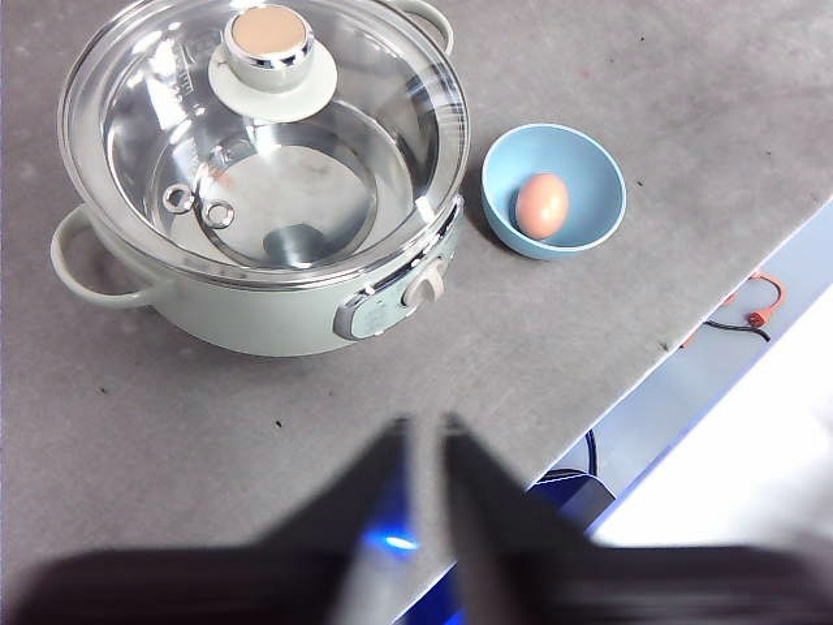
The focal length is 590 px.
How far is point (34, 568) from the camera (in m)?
0.375
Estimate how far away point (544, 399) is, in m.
0.464
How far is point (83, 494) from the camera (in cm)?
39.6
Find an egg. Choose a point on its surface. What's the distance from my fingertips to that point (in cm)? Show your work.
Where the fingertips would meet: pixel (425, 432), depth ≈ 13.3 cm
Egg: pixel (543, 203), depth ≈ 47.6 cm
Ahead = object depth - fingertip depth = 47.6 - 13.3 = 34.3 cm
Right of the fingertips ≈ 9.5 cm
Down from the fingertips ≈ -11.5 cm
Straight-line distance = sqrt(ahead^2 + right^2 + down^2) = sqrt(34.3^2 + 9.5^2 + (-11.5)^2) = 37.4 cm
